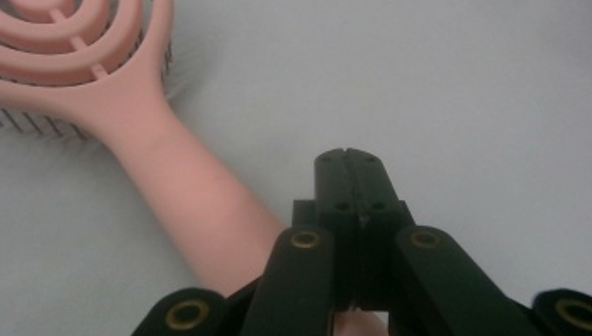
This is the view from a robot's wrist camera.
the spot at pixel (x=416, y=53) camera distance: 7.1 in
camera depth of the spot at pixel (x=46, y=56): 3.3 in
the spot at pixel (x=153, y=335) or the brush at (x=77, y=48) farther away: the brush at (x=77, y=48)
